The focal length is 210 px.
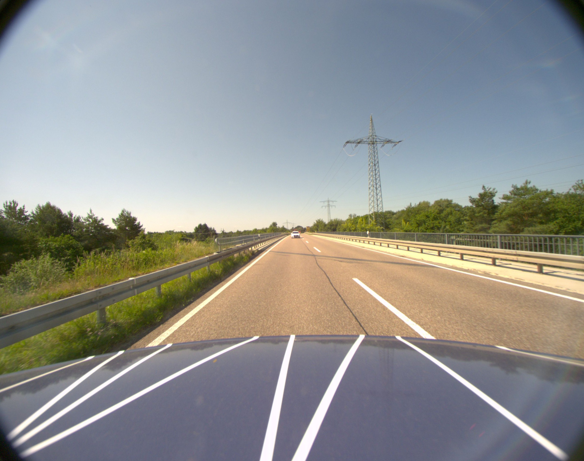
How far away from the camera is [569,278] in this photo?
5.65 meters

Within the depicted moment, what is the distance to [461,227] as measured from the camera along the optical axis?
48938mm

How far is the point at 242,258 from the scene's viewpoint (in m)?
10.7

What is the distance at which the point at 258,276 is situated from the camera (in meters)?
7.67

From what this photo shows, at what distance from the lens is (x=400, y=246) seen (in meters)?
12.7

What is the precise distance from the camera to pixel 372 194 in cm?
5838

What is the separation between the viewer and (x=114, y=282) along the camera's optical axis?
23.8ft

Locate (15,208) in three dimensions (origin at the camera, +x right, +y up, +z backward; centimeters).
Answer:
(-5132, 455, -3789)

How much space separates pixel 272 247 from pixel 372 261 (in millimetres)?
11043

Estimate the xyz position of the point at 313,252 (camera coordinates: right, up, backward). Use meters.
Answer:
(1.50, -1.44, -14.76)

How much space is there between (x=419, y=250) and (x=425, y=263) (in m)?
4.04

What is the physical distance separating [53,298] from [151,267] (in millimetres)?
3986

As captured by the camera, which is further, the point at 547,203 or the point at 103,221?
the point at 103,221

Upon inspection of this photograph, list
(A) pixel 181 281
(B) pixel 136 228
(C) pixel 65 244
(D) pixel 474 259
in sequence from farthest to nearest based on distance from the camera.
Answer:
(B) pixel 136 228 > (C) pixel 65 244 > (D) pixel 474 259 > (A) pixel 181 281

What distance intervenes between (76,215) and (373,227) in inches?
2415

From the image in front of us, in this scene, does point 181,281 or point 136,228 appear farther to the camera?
point 136,228

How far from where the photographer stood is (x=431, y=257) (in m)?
10.5

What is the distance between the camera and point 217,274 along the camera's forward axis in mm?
7544

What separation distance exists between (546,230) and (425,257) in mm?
23207

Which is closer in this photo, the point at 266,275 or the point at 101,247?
the point at 266,275

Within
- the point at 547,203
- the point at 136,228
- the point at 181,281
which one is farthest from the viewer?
the point at 136,228

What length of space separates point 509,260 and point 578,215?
27.4 meters

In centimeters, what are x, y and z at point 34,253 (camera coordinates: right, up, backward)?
(-3335, -265, -2642)
